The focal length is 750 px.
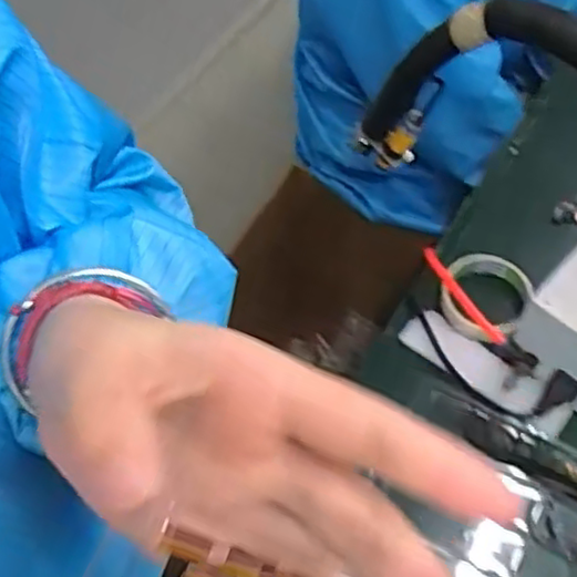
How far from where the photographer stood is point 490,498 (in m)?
0.176

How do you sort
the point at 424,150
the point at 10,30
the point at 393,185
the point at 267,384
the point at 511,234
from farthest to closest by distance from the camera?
the point at 393,185, the point at 424,150, the point at 511,234, the point at 10,30, the point at 267,384

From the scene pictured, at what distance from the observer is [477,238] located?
0.790 metres

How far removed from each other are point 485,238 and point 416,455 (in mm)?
640

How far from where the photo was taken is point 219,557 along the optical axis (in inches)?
6.77

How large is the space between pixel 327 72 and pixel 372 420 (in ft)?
2.642

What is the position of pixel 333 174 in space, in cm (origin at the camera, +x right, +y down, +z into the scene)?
(6.3, -15.8, 102.4)

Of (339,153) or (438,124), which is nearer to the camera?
(438,124)

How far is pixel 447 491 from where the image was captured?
0.591 ft

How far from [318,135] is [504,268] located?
1.205ft

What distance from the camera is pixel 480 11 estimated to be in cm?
50.1

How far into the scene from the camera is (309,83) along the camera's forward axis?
97.0cm

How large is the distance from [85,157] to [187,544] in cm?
17.5

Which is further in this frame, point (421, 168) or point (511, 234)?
point (421, 168)

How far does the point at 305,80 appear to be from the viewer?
38.24 inches

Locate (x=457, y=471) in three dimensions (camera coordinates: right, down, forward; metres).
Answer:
(0.041, 0.044, 0.178)

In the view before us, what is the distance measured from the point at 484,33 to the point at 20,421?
0.404m

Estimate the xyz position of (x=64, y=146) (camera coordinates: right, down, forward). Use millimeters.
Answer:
(-88, -56, 295)

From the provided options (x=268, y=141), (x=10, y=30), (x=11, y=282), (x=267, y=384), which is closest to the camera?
(x=267, y=384)

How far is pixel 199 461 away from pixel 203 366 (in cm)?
2.6

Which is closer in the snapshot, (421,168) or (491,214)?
(491,214)

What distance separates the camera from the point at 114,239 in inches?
11.06

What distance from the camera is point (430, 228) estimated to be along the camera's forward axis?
992 millimetres
